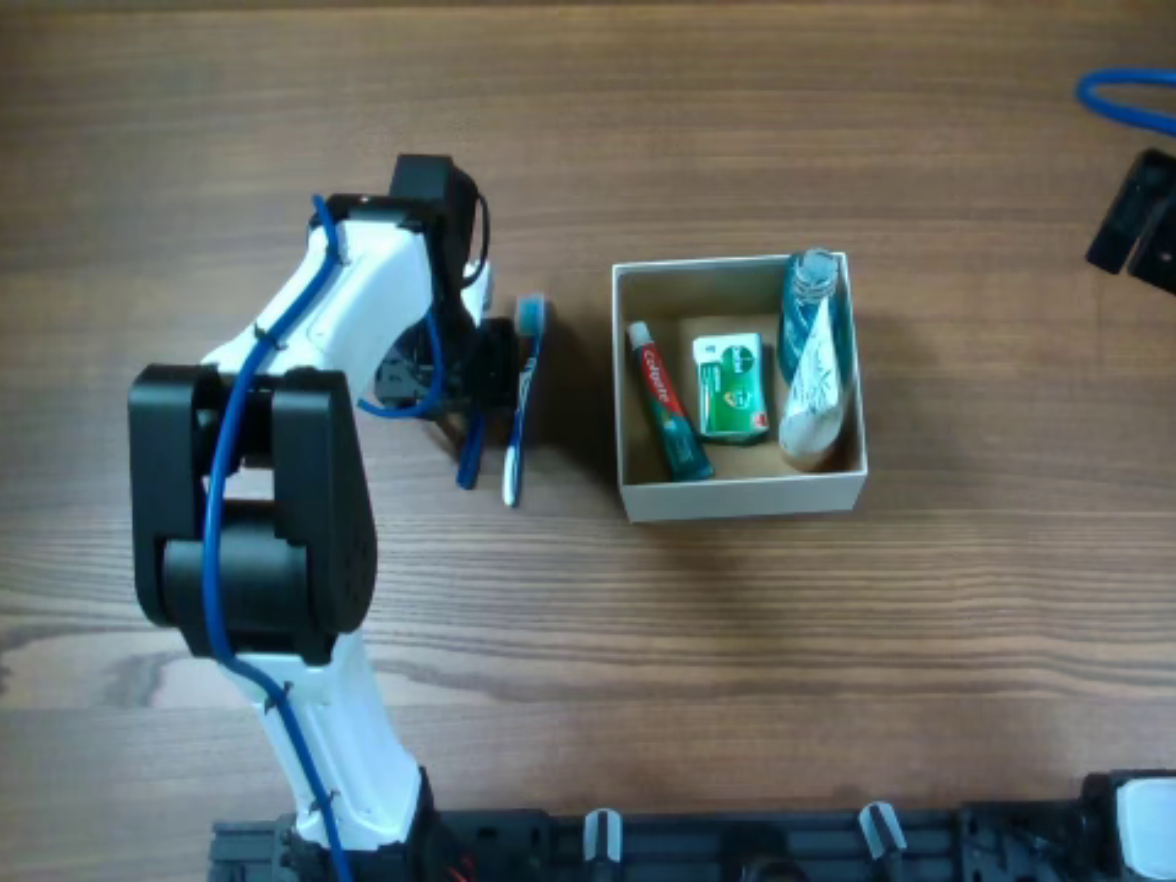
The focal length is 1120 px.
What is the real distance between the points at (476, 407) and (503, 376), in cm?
3.3
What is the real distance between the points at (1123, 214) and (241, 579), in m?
0.488
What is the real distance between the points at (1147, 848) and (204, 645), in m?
0.526
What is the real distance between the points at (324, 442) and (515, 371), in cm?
37.8
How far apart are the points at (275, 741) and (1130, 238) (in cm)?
53.6
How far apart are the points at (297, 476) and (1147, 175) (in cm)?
46.5
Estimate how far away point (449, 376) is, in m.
0.812
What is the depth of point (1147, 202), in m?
0.613
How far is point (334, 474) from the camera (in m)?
0.490
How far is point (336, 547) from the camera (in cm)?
49.7
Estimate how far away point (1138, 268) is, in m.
0.600
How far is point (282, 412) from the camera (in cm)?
48.8
